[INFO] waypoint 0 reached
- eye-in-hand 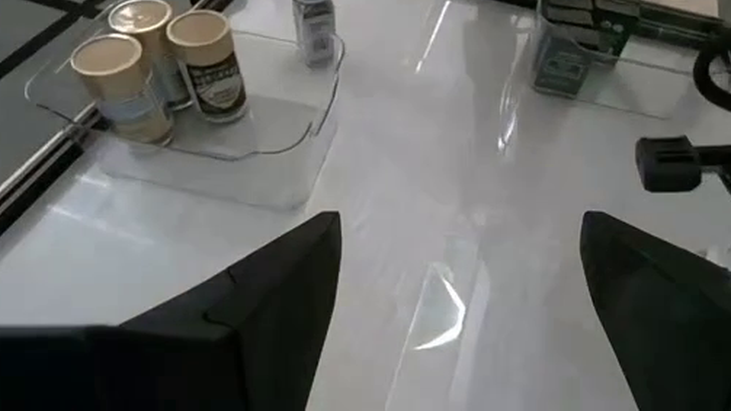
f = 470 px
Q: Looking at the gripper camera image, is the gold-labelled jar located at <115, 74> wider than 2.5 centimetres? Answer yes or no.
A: yes
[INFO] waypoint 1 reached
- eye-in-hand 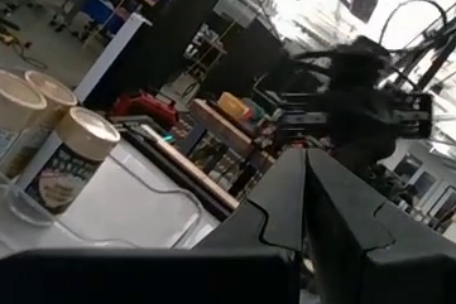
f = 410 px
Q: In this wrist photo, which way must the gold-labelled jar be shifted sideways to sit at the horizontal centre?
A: right
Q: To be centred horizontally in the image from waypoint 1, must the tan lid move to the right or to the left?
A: right
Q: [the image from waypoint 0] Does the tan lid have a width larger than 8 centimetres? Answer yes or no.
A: no
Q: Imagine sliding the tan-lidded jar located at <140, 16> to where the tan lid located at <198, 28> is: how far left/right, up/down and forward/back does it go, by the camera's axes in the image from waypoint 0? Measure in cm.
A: right by 5.8 centimetres, down by 1.2 centimetres, back by 0.0 centimetres
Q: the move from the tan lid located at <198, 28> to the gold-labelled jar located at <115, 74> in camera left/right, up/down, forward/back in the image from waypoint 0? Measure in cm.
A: left by 5.3 centimetres, down by 5.3 centimetres, back by 4.6 centimetres
